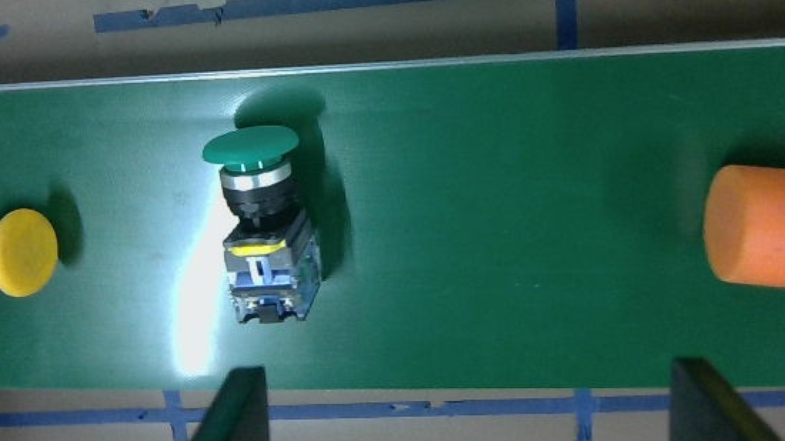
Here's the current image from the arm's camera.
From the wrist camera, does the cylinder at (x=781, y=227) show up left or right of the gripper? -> right
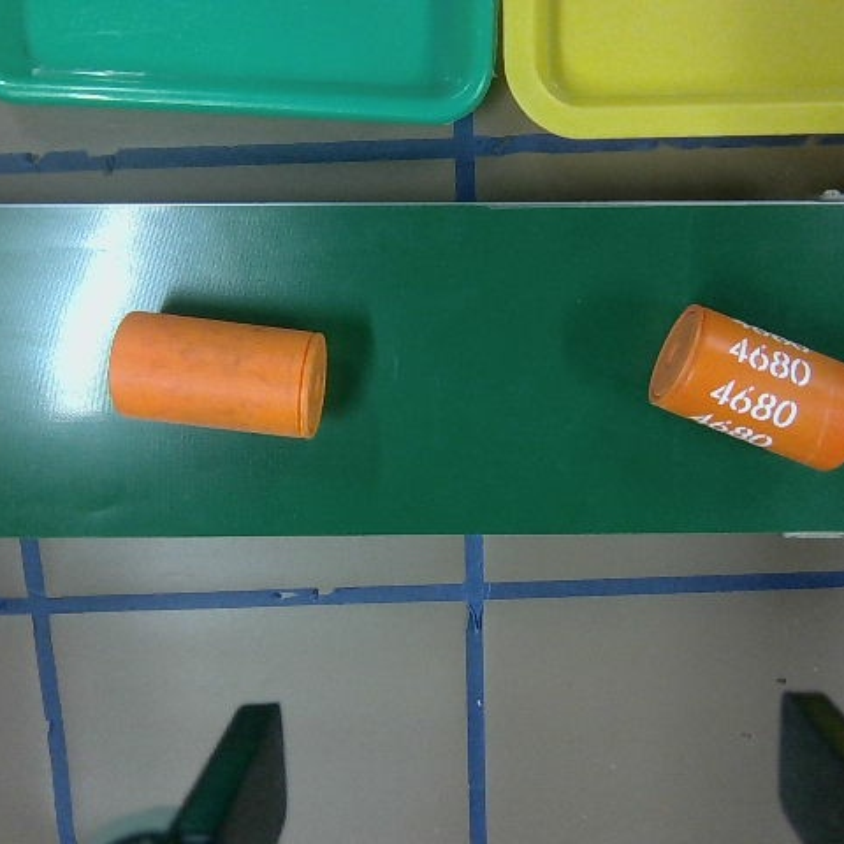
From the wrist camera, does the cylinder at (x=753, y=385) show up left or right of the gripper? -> right
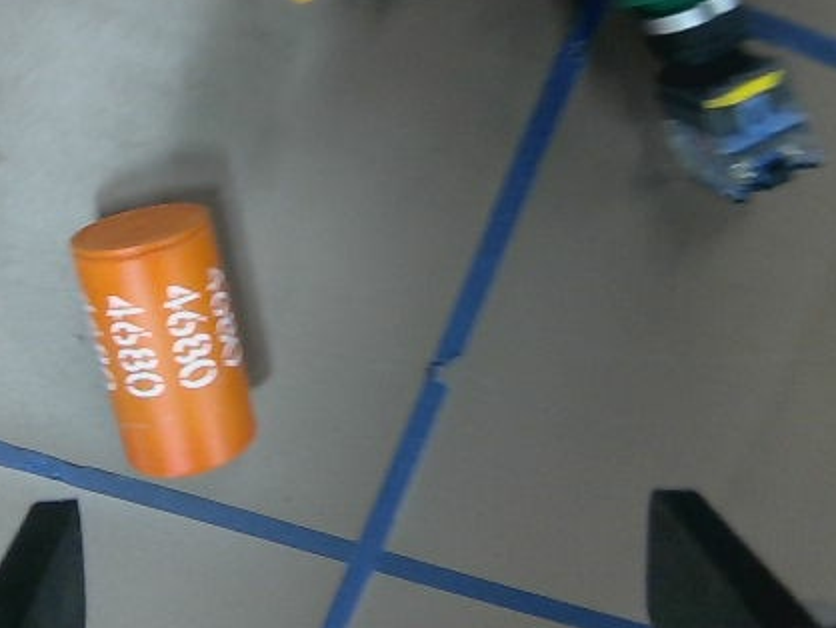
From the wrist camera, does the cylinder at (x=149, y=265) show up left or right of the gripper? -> left
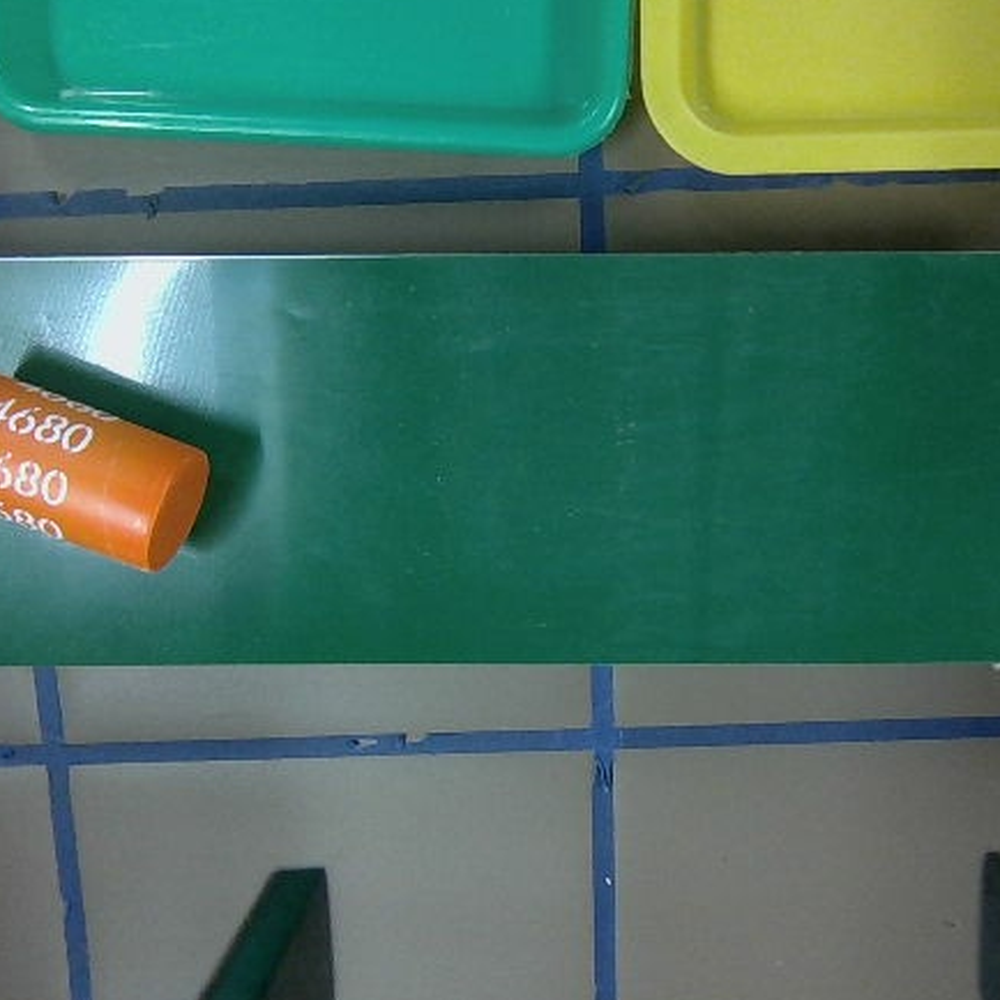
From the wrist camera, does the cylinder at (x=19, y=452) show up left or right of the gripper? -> left
